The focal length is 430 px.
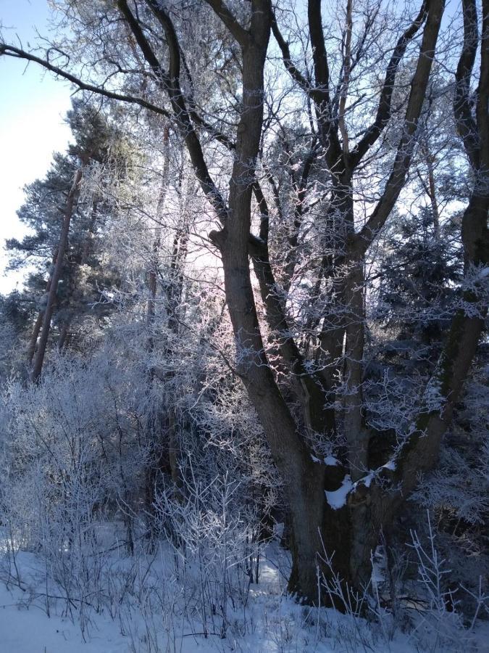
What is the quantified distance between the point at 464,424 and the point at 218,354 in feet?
16.1

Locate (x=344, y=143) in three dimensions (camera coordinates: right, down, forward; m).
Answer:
(1.47, -2.68, 6.36)

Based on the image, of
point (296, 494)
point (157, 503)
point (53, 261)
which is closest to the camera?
point (296, 494)

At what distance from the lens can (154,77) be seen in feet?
24.3

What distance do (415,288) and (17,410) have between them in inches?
376

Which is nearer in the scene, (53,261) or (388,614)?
(388,614)

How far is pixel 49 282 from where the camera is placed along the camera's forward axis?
1859cm

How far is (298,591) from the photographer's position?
579 cm

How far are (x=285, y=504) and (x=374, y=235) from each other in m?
5.63

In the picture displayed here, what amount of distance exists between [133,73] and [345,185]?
4.56m

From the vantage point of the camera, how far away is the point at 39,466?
7.62m

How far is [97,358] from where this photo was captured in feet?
39.9

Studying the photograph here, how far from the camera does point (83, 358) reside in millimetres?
15281

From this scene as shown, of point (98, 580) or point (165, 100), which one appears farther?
point (165, 100)

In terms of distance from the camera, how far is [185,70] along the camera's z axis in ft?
25.6

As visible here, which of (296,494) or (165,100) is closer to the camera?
(296,494)

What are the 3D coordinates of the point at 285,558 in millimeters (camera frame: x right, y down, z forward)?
(797, 4548, 8523)

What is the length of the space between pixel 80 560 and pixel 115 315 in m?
6.49

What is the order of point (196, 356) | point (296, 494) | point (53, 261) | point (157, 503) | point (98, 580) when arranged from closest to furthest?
point (98, 580) → point (296, 494) → point (196, 356) → point (157, 503) → point (53, 261)

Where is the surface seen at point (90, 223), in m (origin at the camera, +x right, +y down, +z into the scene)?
(-6.05, -4.04, 17.09)

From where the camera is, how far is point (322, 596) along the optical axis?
5684mm

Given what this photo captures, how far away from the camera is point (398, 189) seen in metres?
5.88

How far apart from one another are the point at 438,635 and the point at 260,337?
12.5 ft
